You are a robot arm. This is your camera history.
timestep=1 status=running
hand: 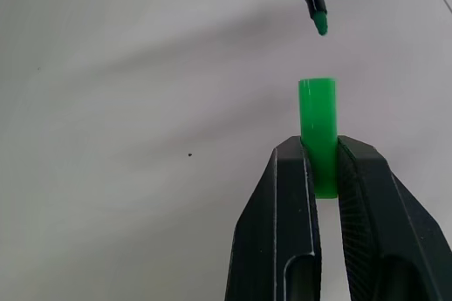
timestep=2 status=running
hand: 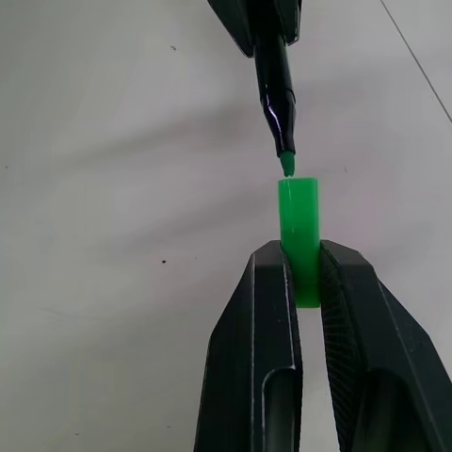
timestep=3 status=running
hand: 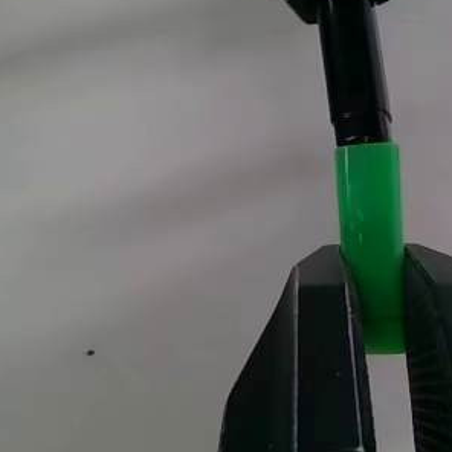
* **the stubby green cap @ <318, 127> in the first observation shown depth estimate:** 3.7 in
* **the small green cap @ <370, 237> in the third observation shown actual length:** 1.3 in
